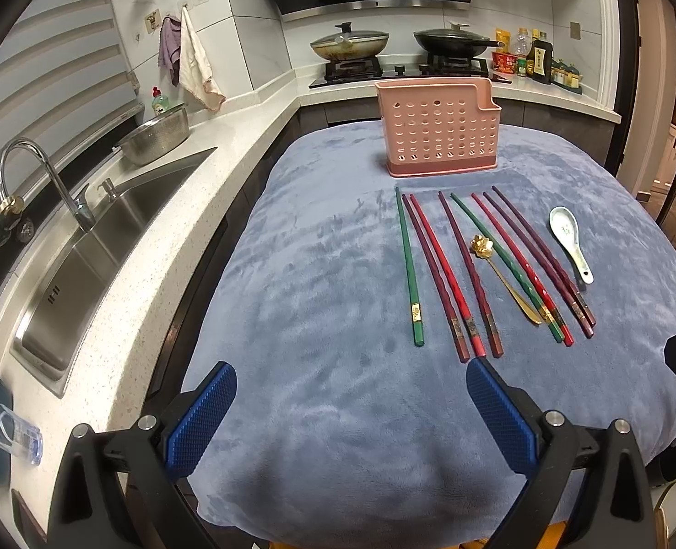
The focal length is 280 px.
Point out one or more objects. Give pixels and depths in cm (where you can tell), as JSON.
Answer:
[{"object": "gold flower-headed spoon", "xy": [483, 246], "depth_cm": 26.8}, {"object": "colander", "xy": [159, 135], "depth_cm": 61.5}, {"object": "blue cloth", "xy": [329, 264], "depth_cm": 29.9}, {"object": "steel sink", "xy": [86, 264]}, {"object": "pink perforated utensil holder", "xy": [441, 129], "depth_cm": 34.5}, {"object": "white ceramic spoon", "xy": [570, 241], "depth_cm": 25.1}]

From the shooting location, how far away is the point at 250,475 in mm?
167

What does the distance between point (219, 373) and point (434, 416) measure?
157 mm

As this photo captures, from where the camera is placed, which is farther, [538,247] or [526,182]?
[526,182]

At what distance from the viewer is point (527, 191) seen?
32.6 cm

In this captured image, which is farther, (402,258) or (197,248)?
(197,248)

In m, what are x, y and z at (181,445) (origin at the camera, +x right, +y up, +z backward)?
(-0.047, -0.050, -0.062)

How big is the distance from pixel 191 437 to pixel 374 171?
0.44 m

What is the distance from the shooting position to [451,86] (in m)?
0.29

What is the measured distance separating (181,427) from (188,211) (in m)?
0.37

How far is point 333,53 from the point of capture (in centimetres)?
82.4

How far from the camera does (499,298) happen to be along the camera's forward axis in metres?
0.23

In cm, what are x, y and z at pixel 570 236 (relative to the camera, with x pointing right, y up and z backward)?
(28.1, 4.8, -25.3)

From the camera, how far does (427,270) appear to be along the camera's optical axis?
27.4 cm

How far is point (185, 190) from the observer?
1.389 feet

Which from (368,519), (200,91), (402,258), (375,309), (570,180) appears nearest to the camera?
(368,519)

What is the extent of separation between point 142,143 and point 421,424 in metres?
0.90

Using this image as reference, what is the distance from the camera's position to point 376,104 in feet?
2.60
